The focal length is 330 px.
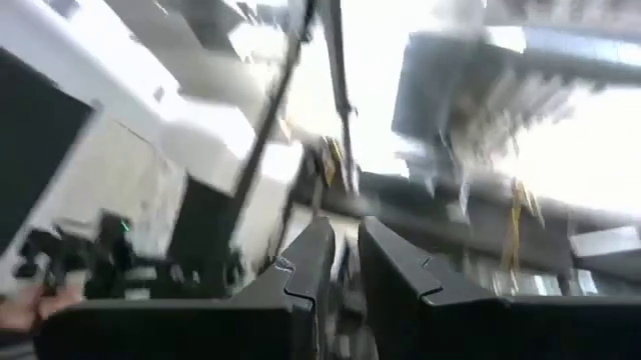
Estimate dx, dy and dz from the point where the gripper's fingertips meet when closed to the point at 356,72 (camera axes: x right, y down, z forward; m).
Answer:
(0.234, -0.718, 2.040)

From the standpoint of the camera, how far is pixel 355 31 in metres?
1.858

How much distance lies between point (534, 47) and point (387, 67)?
78.6 centimetres

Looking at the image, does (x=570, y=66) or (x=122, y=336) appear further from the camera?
(x=570, y=66)

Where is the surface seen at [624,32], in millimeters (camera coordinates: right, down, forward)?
(1370, -654, 1447)

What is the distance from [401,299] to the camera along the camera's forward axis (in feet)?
0.224

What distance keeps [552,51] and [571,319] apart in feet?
6.697

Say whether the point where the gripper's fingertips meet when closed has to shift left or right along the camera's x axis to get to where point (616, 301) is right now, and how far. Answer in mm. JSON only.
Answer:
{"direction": "right", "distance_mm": 23}

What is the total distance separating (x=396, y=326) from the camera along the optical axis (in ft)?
0.244

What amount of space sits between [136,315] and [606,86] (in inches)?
88.31

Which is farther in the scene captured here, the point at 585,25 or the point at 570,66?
the point at 570,66

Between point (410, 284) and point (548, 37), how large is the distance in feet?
6.571

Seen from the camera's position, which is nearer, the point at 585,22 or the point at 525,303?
the point at 525,303

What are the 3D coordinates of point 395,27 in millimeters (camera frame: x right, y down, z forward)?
(416, -825, 1770)

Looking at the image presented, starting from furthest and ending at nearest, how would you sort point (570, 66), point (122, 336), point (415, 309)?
point (570, 66) > point (415, 309) > point (122, 336)

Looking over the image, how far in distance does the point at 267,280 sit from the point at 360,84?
2283 mm

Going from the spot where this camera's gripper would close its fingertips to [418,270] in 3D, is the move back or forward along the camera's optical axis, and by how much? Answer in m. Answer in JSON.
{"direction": "back", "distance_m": 0.040}

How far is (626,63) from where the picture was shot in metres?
1.522

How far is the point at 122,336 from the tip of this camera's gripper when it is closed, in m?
0.081

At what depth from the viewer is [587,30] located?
147.8 centimetres

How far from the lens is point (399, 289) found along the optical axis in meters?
0.070

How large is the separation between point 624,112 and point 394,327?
7.706ft

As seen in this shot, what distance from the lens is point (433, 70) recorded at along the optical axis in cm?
196.7

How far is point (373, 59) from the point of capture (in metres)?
2.023

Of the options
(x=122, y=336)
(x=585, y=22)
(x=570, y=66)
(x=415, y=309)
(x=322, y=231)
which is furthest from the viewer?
(x=570, y=66)

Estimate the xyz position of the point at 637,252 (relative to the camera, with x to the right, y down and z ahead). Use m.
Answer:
(1.793, 0.419, 1.814)

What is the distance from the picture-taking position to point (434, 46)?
181.7 cm
